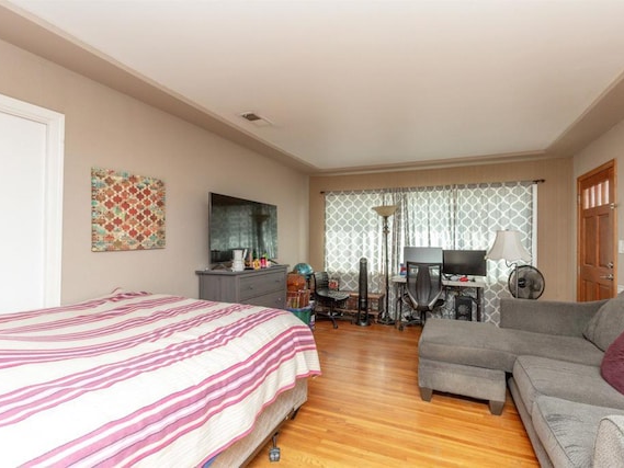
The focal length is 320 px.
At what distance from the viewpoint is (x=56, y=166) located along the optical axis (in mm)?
2238

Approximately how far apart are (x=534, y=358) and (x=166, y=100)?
11.3 ft

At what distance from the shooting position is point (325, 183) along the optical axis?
5.72m

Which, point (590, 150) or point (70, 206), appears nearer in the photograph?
point (70, 206)

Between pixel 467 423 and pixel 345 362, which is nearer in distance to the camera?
pixel 467 423

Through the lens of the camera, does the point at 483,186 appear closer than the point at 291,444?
No

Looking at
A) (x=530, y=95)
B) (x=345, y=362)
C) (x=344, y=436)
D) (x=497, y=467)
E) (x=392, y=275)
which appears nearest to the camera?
(x=497, y=467)

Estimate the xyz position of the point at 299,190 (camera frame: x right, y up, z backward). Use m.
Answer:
(-0.20, 0.76, -5.58)

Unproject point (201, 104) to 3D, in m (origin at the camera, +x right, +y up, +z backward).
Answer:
(-0.99, 1.17, -2.94)

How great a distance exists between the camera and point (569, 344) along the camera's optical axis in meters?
2.28

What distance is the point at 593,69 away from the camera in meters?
2.15

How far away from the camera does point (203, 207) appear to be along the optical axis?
3456 mm

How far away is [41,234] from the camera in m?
2.20

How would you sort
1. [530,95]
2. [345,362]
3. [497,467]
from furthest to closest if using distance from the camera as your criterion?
[345,362], [530,95], [497,467]

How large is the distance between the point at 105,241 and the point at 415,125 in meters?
3.01

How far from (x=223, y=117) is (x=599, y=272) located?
4.28 metres

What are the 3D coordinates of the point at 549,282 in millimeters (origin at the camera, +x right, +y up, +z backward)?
(3283, -664, -4242)

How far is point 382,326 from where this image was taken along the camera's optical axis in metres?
4.78

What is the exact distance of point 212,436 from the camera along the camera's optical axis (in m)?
1.27

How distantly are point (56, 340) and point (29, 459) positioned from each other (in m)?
0.79

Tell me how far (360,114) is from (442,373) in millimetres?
2380

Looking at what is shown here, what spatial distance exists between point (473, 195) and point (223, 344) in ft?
14.2

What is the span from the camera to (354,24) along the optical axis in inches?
70.0
